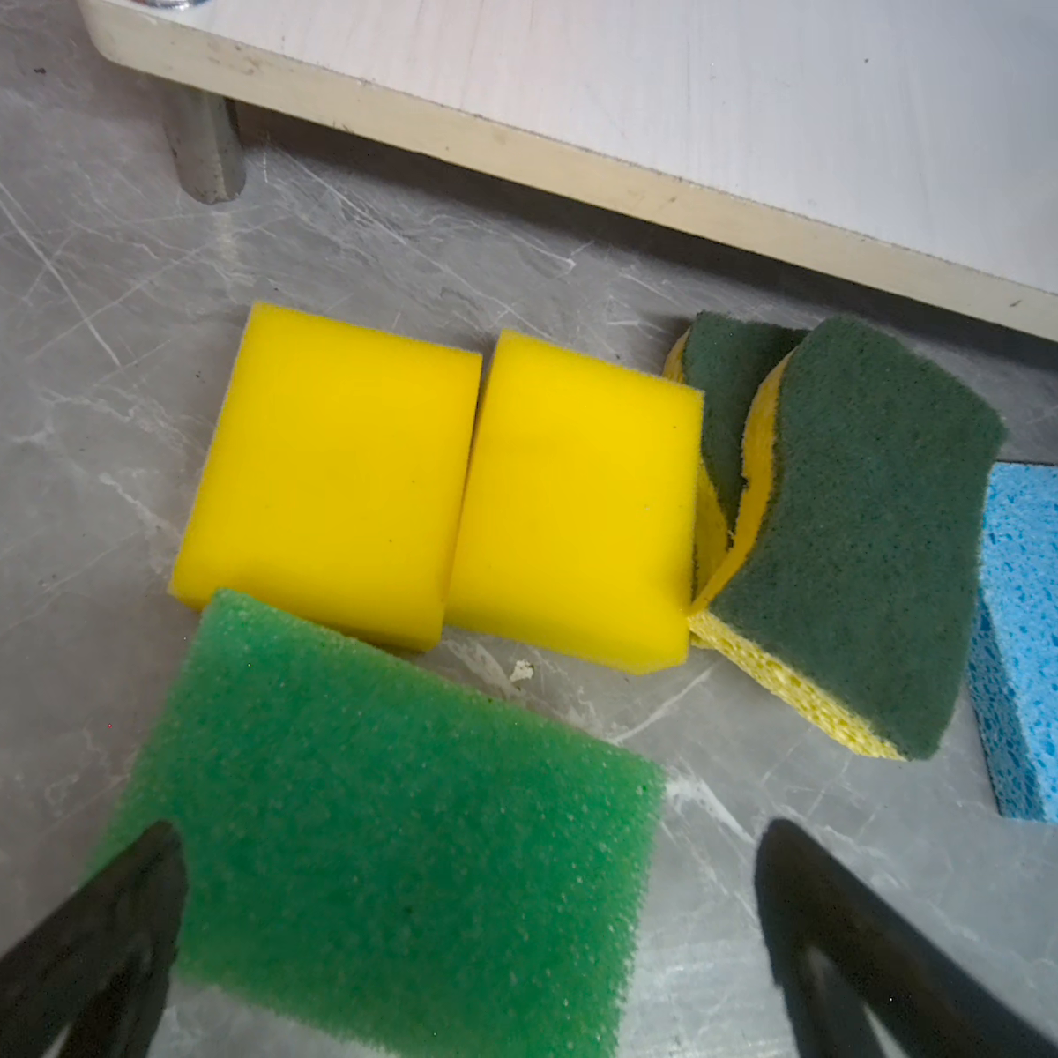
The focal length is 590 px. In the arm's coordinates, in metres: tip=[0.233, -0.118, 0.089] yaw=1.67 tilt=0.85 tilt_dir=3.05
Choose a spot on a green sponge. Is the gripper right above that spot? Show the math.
Green sponge: pixel (381, 825)
Going straight down, the gripper lands at: (432, 834)
Gap right in the image ≈ -0.011 m
Gap up in the image ≈ 0.002 m
Image right, in the arm's axes = (cos(yaw), sin(yaw)) = (cos(1.67), sin(1.67)) = (-0.099, 0.995)
Image up, in the arm's axes = (-sin(yaw), cos(yaw)) = (-0.995, -0.099)
Move = gap right · image right + gap up · image up = -0.011 · (-0.099, 0.995) + 0.002 · (-0.995, -0.099) = (-0.001, -0.011) m
Goal = tip + move = (0.233, -0.118) + (-0.001, -0.011) = (0.232, -0.129) m
Distance to move = √((-0.001)² + (-0.011)²) = 0.011 m
Lined up (within 0.02 m)? 0.011 < 0.02, so yes
